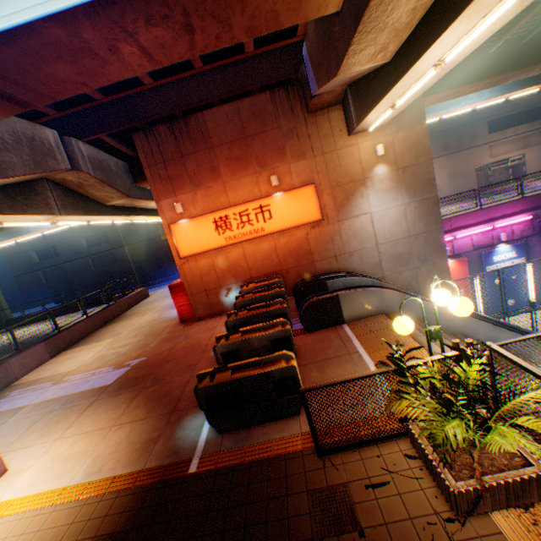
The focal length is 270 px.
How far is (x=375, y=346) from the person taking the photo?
22.4 ft

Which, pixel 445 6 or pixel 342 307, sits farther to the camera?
pixel 342 307

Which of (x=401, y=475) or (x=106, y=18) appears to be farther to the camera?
(x=106, y=18)

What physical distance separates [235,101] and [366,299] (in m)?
10.8

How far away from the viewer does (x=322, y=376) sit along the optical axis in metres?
6.21

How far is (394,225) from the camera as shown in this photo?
12266 millimetres

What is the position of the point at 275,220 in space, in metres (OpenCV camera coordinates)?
(0.25, -2.25, 12.09)

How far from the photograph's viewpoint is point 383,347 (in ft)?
21.9

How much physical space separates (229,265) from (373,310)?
6825 mm

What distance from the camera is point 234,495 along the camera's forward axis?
4008 millimetres

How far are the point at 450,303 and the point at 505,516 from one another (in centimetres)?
236

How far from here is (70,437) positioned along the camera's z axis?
6578 mm

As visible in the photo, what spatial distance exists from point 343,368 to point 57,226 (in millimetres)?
24837

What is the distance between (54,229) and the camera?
2228 centimetres

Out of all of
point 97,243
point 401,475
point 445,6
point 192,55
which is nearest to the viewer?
point 401,475

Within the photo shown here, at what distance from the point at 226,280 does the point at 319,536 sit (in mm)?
10323

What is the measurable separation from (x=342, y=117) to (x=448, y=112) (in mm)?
13914

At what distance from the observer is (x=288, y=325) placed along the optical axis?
6.95m

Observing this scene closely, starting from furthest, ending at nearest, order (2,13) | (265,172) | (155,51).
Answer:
(265,172) → (155,51) → (2,13)

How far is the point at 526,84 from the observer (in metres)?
19.1

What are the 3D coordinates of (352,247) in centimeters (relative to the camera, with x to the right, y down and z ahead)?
(376, -107, 1247)

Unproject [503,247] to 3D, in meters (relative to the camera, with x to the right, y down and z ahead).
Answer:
(14.19, -1.42, 16.48)
